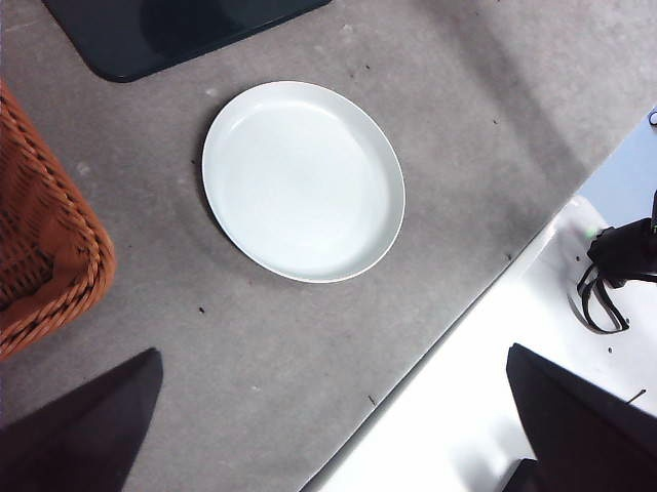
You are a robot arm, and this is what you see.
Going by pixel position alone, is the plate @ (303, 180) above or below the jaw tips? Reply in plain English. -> In the 2D image, the plate @ (303, 180) is above the jaw tips.
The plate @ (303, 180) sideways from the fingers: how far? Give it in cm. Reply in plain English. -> The side-to-side move that centers the gripper on the plate @ (303, 180) is 3.1 cm to the left.
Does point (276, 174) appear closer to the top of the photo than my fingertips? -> Yes.
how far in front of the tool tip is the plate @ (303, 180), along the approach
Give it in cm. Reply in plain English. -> Along the gripper's pointing direction, the plate @ (303, 180) lies ahead of the fingertips by 31.0 cm.
